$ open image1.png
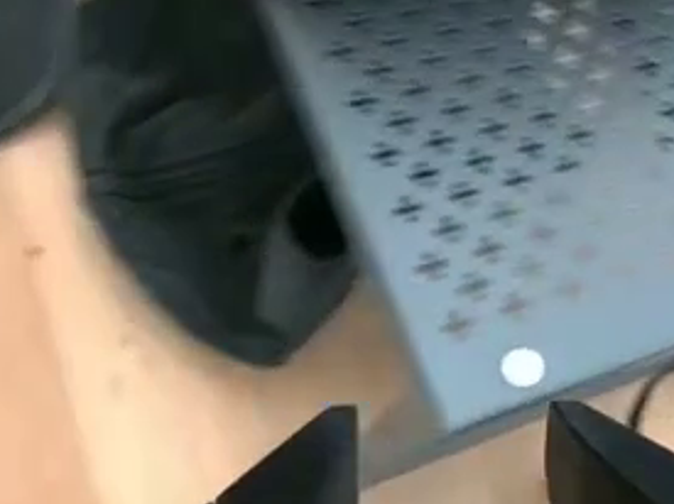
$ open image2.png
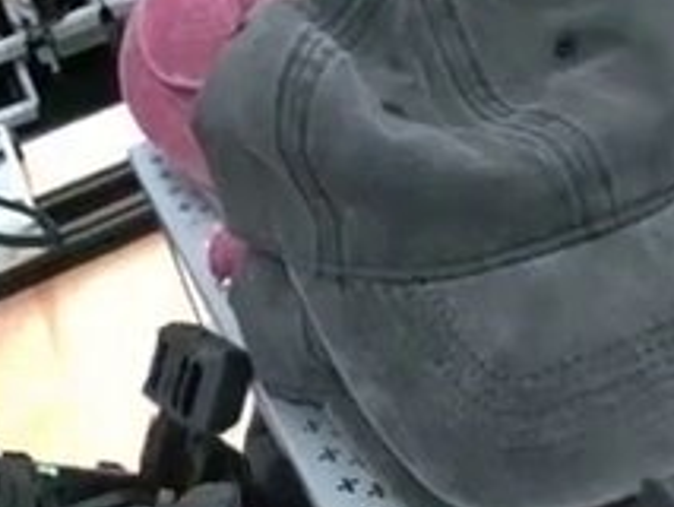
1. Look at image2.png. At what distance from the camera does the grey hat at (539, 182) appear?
~11.6 inches
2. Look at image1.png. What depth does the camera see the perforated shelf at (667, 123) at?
~8.8 inches
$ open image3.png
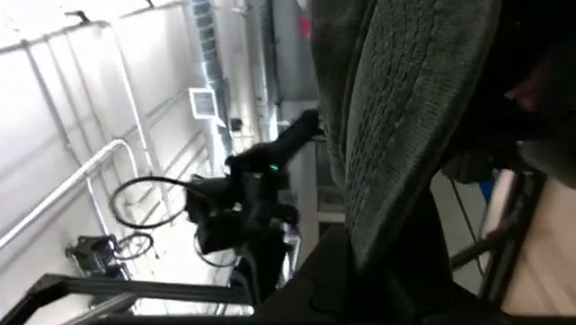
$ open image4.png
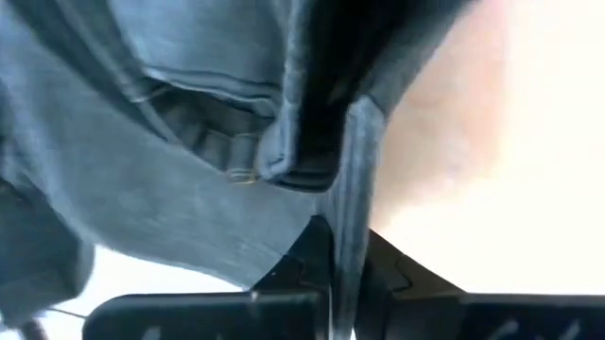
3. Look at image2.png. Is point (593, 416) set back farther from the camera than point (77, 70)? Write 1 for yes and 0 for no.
0
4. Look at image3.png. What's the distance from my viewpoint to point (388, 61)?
~3.5 inches
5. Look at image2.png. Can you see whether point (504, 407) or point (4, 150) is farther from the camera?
point (4, 150)
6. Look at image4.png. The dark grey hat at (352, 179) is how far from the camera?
~2.9 inches
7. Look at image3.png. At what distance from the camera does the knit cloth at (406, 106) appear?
~3.1 inches
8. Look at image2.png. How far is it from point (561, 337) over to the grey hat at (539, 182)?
~1.8 inches
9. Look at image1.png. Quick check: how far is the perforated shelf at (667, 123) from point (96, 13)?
~9.1 inches
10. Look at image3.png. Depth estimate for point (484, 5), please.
~2.7 inches
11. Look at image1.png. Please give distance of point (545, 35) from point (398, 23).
~1.7 inches
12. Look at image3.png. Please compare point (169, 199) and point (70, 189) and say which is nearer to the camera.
point (70, 189)
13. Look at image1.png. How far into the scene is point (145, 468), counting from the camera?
~11.6 inches
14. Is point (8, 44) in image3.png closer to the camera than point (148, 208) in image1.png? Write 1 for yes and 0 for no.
0
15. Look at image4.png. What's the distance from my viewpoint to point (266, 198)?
~5.3 inches
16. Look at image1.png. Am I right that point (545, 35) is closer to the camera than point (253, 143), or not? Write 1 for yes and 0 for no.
1
